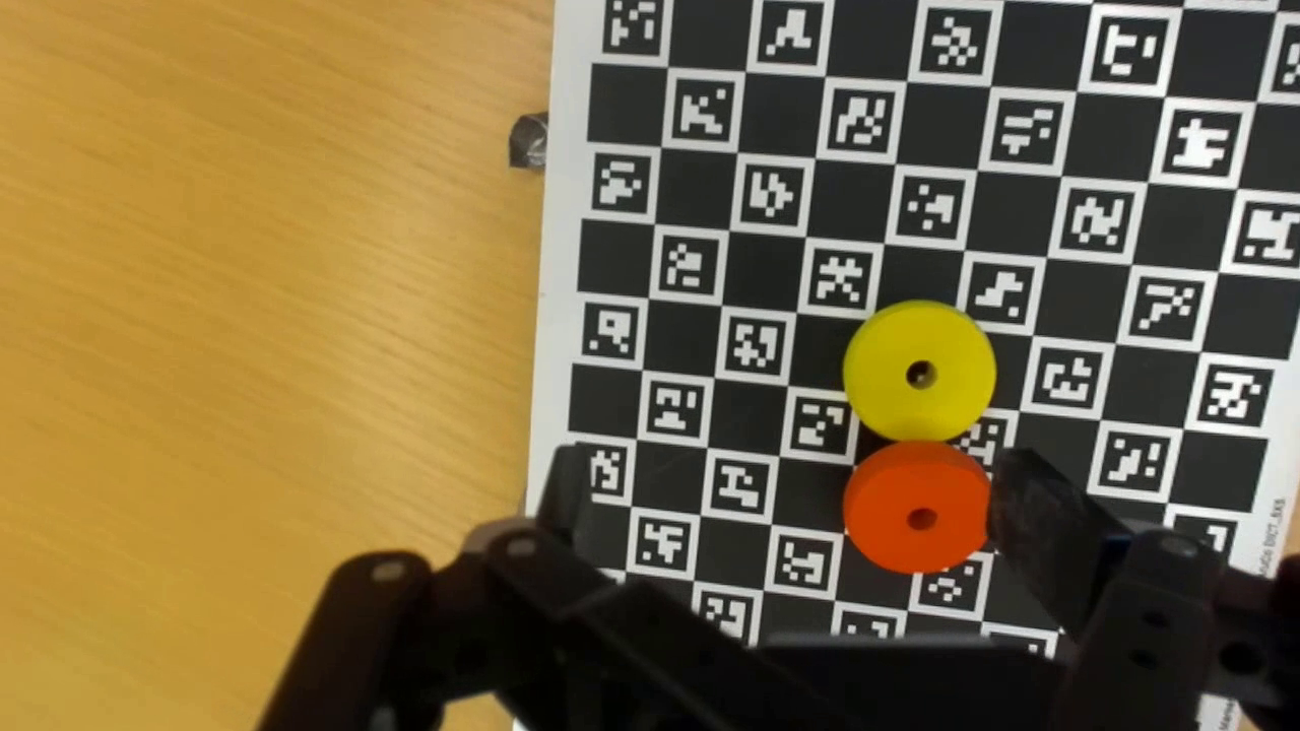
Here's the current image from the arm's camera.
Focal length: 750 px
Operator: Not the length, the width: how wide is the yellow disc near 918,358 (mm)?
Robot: around 36 mm
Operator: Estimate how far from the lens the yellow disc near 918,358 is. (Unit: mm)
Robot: around 185 mm
